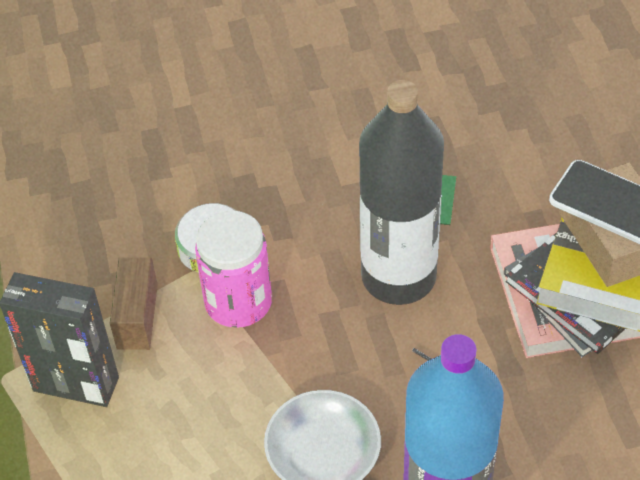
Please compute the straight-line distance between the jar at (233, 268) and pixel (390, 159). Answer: 0.22 meters
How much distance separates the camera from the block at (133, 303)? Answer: 1.56 meters
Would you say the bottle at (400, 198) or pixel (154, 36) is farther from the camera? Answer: pixel (154, 36)
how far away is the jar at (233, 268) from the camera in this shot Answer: 1.51 meters
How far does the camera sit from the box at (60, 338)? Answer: 1.44 meters
